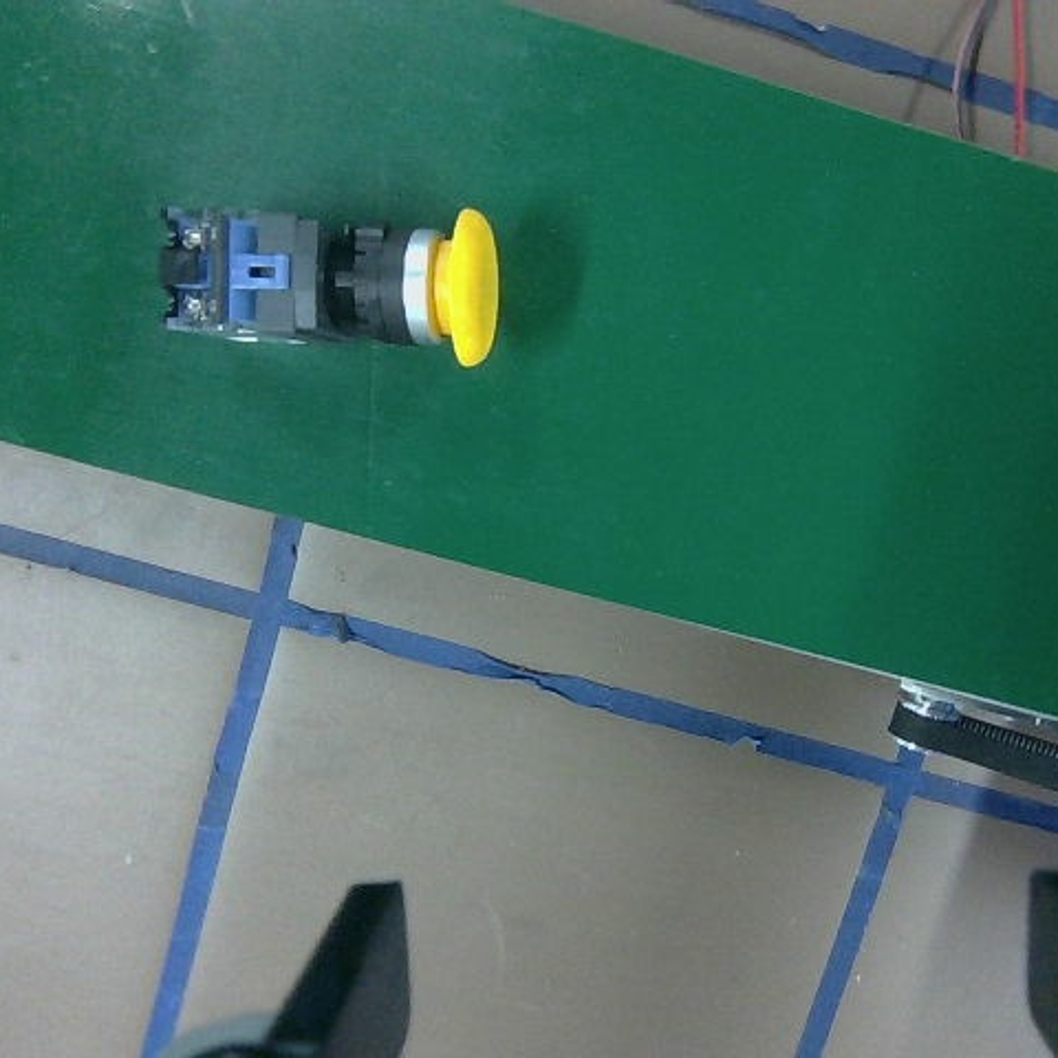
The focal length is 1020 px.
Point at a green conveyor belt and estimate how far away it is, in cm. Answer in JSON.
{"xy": [854, 386], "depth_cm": 28.1}
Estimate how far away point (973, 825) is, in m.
0.38
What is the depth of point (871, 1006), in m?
0.39
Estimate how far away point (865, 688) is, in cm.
36.7
